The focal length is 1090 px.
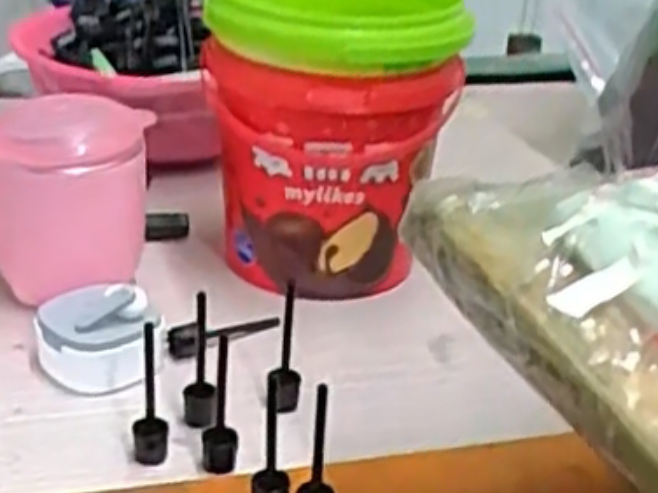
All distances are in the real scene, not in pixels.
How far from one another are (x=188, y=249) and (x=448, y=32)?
0.195 m

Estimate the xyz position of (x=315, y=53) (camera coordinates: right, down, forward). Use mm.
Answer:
(-6, -90, 515)

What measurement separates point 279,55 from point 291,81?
1.3 cm

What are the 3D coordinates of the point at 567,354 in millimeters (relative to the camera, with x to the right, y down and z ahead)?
(63, 28, 287)

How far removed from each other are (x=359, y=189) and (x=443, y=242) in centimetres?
19.1

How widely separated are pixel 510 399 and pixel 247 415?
0.427ft

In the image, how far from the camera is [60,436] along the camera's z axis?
1.517 feet

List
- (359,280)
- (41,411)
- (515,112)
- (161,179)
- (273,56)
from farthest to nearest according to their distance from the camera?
(515,112), (161,179), (359,280), (273,56), (41,411)

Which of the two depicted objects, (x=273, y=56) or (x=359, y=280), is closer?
(x=273, y=56)

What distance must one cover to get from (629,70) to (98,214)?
26.8cm

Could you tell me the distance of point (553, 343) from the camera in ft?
0.961

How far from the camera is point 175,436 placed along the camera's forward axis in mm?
450

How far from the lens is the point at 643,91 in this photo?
0.496 m

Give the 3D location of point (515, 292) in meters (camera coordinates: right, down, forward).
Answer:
(0.053, 0.013, 0.312)

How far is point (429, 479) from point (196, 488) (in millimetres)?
94

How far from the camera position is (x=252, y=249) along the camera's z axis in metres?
0.574

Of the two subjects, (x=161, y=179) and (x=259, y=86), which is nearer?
(x=259, y=86)

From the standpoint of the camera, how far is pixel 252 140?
1.863 ft

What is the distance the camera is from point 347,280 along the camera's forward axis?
0.574m

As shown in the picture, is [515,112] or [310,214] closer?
[310,214]

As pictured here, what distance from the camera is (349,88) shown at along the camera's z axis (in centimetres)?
51.6

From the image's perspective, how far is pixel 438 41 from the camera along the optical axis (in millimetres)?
531

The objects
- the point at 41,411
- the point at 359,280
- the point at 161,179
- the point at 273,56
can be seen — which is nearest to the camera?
the point at 41,411
